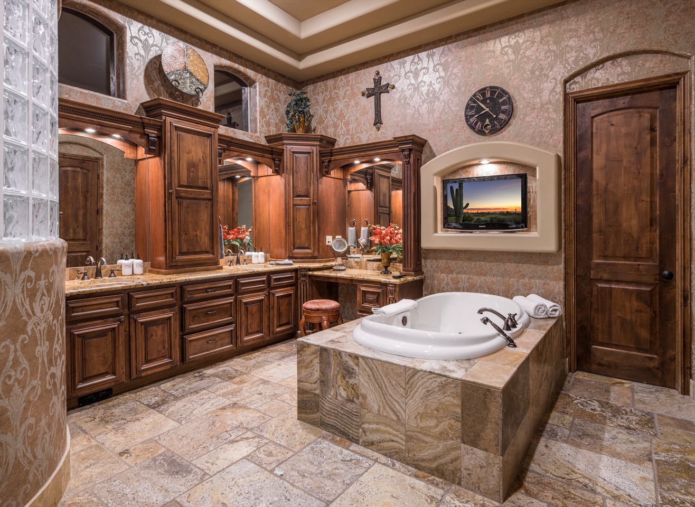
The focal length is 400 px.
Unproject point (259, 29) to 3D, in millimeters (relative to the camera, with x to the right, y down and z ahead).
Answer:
(-916, -2337, 4199)

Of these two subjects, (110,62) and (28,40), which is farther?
(110,62)

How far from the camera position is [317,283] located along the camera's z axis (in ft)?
15.1

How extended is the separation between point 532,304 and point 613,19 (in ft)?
7.79

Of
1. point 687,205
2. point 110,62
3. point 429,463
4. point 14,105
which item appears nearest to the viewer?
point 14,105

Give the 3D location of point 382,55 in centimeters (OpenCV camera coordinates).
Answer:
(39, -222, 451)

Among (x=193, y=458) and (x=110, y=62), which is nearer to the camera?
(x=193, y=458)

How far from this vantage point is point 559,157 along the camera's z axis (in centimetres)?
346

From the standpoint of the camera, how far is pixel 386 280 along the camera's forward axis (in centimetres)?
386

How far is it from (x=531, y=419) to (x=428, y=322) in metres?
1.31

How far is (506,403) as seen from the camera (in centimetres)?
185

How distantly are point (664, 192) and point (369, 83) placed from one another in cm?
308

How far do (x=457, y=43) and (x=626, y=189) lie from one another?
2.10 m

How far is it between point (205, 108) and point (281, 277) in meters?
1.91

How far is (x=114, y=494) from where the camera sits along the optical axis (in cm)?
189

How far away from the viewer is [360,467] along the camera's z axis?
2098mm

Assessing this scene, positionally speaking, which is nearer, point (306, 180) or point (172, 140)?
point (172, 140)

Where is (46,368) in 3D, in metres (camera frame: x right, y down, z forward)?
(-1.29, 0.49, 1.72)

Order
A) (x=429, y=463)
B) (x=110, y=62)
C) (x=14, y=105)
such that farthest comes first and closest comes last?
(x=110, y=62)
(x=429, y=463)
(x=14, y=105)

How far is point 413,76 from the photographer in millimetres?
4320

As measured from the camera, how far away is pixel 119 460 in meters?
2.17

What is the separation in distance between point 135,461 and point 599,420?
2811 millimetres

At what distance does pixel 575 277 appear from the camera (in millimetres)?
3510
